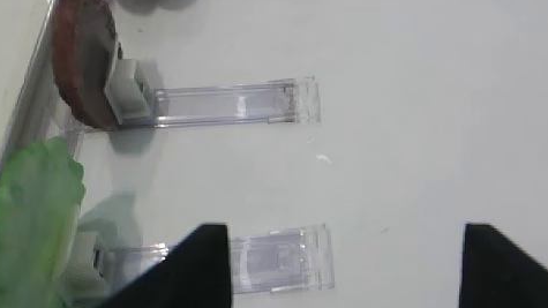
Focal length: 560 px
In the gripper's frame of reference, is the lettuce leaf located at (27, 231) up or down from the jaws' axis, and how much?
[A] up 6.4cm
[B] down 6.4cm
B

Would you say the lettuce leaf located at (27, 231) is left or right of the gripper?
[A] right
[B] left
B

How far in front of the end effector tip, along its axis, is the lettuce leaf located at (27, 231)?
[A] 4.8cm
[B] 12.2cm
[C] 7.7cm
B

